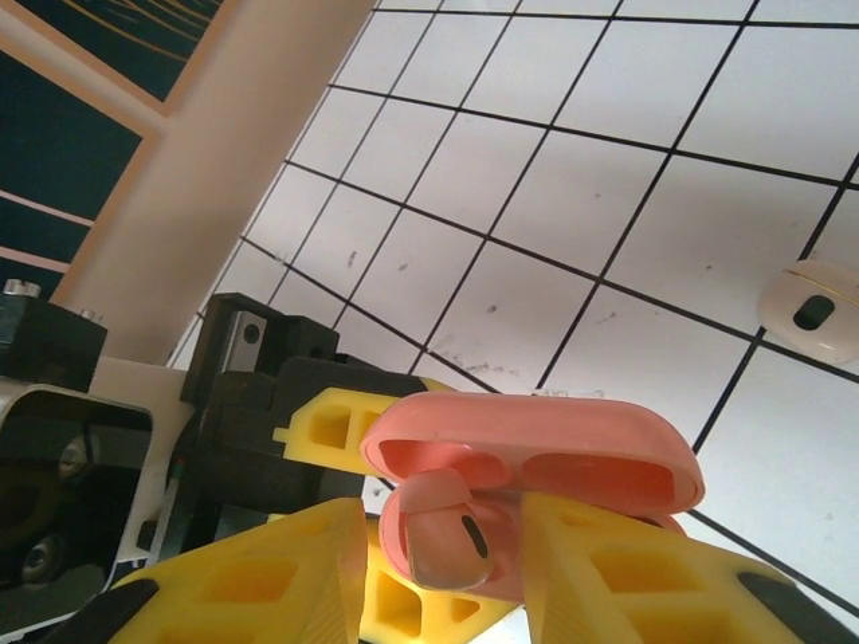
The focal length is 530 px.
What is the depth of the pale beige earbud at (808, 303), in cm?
27.6
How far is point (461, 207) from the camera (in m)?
0.439
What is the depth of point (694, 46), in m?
0.369
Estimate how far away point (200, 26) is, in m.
0.561
